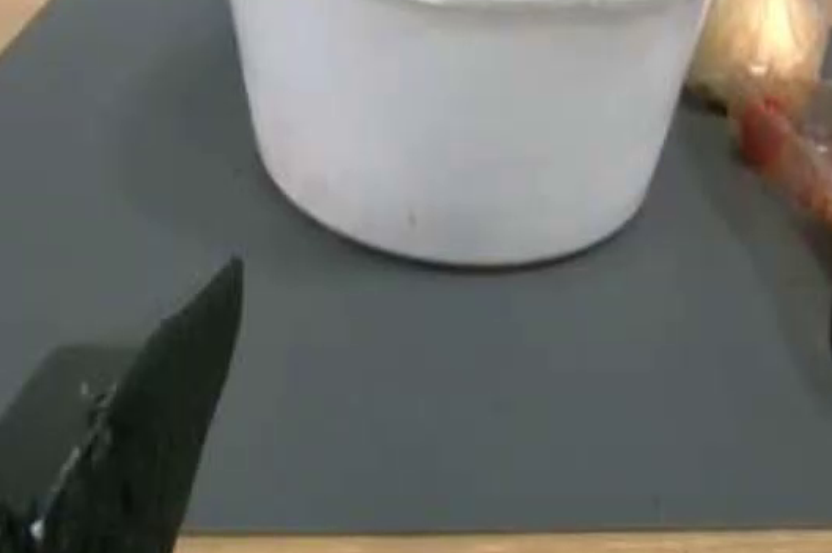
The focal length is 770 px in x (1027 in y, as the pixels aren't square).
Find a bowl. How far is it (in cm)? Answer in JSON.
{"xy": [469, 38], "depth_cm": 26.3}
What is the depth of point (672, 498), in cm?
24.0
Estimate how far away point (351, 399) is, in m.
0.26
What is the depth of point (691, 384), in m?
0.28
